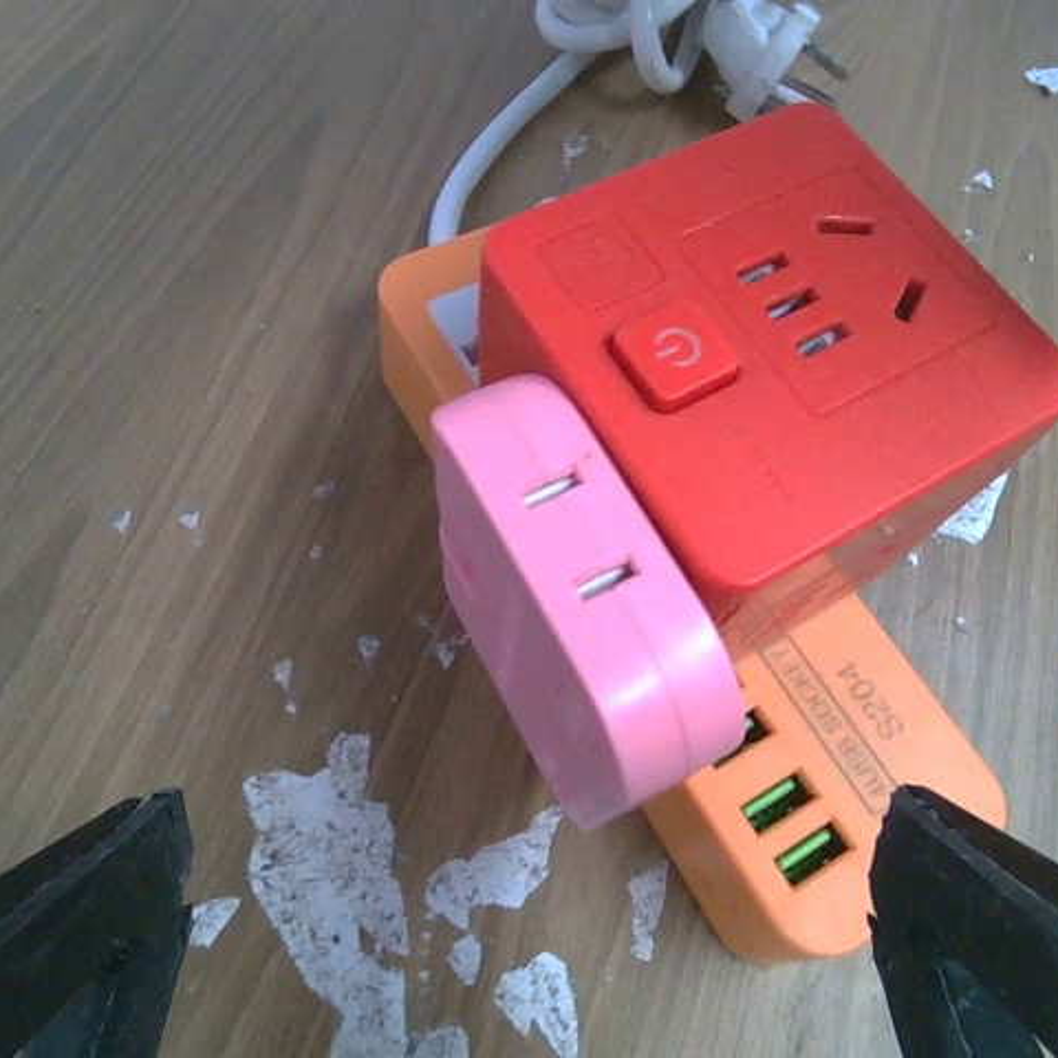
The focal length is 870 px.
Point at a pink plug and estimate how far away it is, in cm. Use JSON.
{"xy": [600, 649], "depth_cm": 9.3}
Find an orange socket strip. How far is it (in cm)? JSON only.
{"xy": [768, 832], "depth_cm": 14.1}
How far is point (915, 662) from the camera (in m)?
0.189
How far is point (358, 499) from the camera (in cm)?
19.6
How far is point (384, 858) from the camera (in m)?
0.163
